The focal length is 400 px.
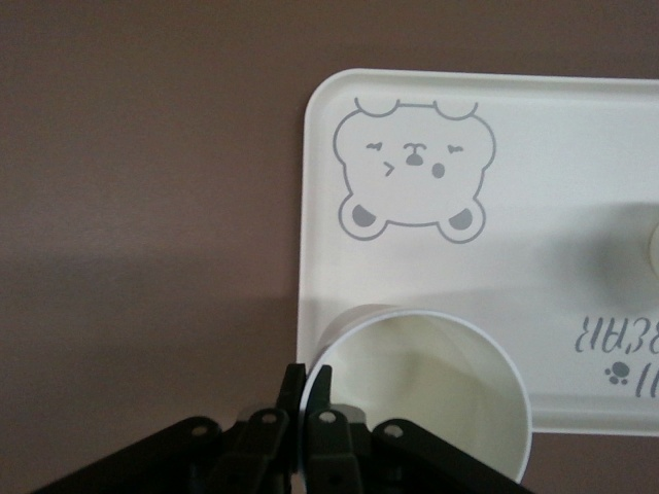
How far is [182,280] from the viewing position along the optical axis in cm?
25.9

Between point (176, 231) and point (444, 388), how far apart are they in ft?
0.612

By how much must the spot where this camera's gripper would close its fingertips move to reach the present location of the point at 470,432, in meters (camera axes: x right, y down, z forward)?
(0.070, 0.017, 0.009)

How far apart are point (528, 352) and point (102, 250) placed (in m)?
0.285

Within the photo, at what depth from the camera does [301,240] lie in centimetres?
24.5

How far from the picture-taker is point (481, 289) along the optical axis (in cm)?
25.6

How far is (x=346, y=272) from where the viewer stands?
25.5cm

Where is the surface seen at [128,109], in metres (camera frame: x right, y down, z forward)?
(-0.133, -0.092, 0.257)

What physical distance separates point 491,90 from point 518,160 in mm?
47

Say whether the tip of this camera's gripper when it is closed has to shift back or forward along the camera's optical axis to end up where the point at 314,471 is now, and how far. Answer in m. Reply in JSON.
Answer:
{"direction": "back", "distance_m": 0.076}

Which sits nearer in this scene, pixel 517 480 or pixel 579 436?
pixel 517 480

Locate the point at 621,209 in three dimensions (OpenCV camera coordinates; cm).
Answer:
(18.6, -2.7, 25.5)

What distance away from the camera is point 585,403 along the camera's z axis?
0.845ft

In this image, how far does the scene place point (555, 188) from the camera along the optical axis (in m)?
0.255

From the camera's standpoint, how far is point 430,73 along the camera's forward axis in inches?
9.55

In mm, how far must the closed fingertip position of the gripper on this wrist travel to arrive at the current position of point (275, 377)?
101

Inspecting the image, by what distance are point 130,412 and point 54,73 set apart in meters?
0.226

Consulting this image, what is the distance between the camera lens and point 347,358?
0.210m

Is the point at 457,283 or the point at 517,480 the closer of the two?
the point at 517,480

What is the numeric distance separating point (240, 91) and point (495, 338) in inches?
9.04

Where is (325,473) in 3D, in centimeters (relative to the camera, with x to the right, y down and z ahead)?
(-0.2, 4.9, 8.7)

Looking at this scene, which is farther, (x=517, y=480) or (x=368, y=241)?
(x=368, y=241)

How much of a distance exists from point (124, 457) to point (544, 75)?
29.5 cm

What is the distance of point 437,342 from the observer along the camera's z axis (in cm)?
20.2

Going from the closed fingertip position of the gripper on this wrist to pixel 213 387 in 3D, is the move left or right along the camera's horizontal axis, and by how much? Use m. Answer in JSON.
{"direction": "left", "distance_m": 0.068}
